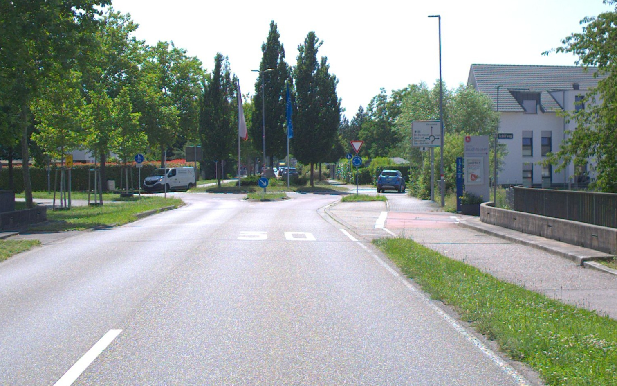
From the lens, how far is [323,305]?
1508 centimetres

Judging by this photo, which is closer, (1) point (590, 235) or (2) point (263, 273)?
(2) point (263, 273)

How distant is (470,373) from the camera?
10.2 meters

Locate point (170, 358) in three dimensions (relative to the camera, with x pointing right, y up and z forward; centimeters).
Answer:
(-106, -127, 1078)

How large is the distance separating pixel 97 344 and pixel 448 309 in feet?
14.6

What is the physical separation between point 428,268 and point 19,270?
6.08 metres

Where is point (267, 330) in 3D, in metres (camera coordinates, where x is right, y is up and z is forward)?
(-0.37, -1.23, 12.73)

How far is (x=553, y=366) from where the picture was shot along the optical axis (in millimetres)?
10073

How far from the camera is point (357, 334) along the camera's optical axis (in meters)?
12.6

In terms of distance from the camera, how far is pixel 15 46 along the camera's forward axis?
44.9m

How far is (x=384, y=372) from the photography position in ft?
33.5

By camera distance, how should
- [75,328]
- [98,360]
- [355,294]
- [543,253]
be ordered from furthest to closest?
[543,253]
[355,294]
[75,328]
[98,360]

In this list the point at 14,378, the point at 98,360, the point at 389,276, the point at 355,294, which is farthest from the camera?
the point at 389,276

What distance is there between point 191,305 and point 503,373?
537cm

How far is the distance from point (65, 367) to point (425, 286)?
8198mm

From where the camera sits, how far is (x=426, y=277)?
747 inches

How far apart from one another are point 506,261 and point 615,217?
4886mm

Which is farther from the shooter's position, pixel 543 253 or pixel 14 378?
pixel 543 253

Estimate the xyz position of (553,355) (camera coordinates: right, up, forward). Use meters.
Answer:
(1.85, -1.22, 10.62)

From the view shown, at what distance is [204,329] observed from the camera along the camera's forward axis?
12748 millimetres

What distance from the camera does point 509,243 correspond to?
2796 centimetres

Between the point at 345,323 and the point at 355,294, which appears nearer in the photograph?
the point at 345,323

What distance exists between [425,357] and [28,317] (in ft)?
14.9
